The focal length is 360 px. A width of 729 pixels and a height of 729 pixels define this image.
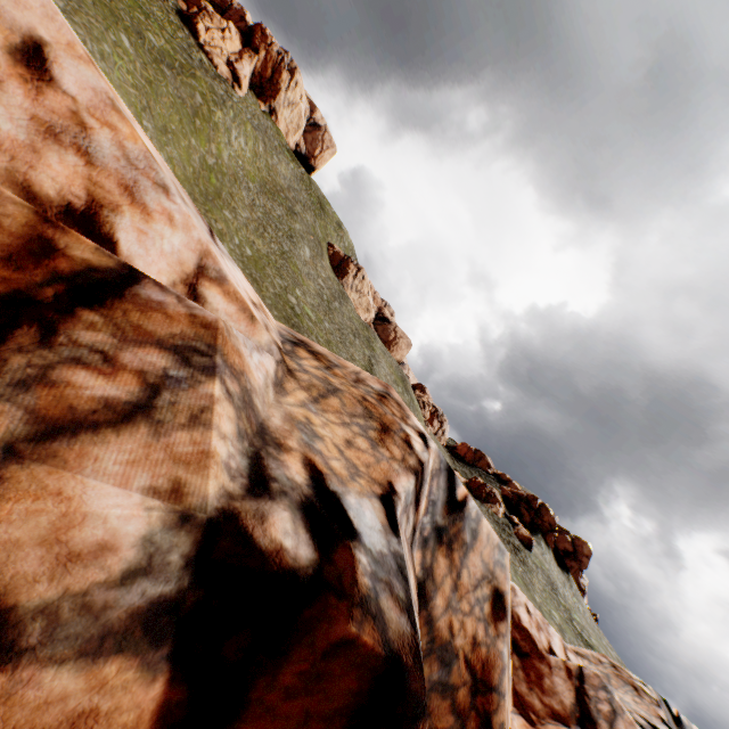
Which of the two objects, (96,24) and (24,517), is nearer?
(24,517)

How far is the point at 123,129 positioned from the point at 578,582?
81529mm

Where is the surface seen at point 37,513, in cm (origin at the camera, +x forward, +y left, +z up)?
(203, 182, -83)

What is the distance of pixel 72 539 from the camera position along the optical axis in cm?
209

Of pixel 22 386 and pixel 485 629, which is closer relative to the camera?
pixel 22 386

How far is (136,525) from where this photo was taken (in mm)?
2297

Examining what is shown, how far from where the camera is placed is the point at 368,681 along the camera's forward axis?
2.83 metres

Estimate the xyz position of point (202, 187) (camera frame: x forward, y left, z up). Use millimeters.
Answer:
(29016, 12921, 14100)

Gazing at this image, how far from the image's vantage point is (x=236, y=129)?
4019 cm

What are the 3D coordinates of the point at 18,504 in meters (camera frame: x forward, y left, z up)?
(2.00, 1.89, -0.76)

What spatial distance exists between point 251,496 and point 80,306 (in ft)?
6.47

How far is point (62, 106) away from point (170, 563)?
3.99m

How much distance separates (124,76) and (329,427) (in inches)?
1059

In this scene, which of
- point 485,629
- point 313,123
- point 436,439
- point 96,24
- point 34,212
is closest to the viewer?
point 34,212

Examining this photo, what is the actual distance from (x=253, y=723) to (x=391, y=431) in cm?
361

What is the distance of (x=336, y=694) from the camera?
8.91ft

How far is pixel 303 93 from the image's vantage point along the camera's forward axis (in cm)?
7406

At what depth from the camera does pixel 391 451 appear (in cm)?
514

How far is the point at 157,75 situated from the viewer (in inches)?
1028

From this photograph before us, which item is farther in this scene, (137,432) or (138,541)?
(137,432)

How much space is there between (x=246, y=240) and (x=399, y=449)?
32207 mm

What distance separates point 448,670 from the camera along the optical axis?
543cm

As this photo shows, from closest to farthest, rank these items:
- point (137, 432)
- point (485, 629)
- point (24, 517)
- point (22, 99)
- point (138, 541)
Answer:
point (24, 517) < point (138, 541) < point (137, 432) < point (22, 99) < point (485, 629)
